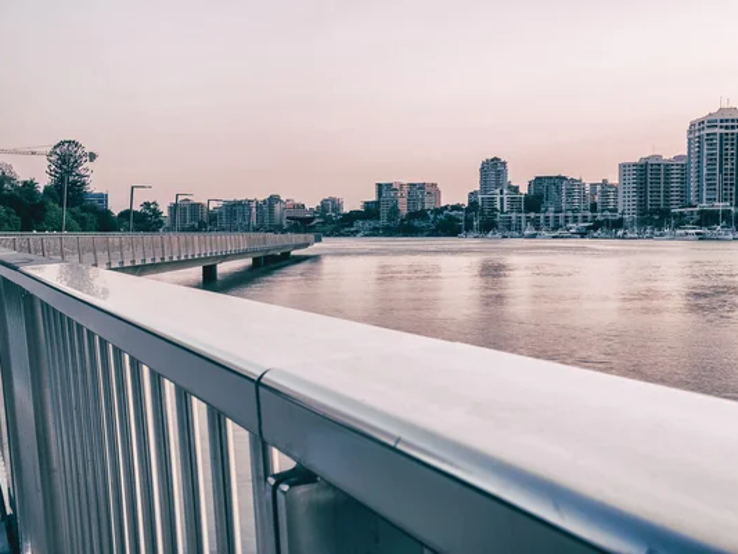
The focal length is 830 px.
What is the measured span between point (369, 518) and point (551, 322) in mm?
35424

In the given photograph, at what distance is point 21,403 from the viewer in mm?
3368

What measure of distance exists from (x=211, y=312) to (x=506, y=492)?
112 centimetres

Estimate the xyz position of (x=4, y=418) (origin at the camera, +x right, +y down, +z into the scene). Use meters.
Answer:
(-1.93, 0.75, 4.40)

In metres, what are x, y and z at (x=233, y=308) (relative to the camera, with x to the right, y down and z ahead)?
(-0.28, 0.06, 1.72)

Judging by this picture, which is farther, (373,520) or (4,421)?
(4,421)

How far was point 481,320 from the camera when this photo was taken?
36.6 m

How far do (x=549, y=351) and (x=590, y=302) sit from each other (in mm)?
17071

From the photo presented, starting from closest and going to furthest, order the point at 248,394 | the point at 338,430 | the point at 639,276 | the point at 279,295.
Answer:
the point at 338,430 < the point at 248,394 < the point at 279,295 < the point at 639,276

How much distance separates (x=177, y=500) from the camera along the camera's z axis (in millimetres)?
1648

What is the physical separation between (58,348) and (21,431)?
0.99 metres

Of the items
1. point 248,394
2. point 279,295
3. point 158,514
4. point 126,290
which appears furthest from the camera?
point 279,295

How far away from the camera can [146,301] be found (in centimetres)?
193

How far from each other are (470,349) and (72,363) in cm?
171

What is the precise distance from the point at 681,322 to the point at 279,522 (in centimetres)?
3723

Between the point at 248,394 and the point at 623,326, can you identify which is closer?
the point at 248,394

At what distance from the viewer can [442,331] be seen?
106 ft

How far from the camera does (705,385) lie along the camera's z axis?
2257cm

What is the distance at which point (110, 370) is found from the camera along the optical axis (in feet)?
6.81

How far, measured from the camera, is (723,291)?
5168 centimetres

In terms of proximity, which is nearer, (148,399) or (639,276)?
(148,399)

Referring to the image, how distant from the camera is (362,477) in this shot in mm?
838

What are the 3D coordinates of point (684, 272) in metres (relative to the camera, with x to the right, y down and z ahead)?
(27.72, -0.42, 72.42)
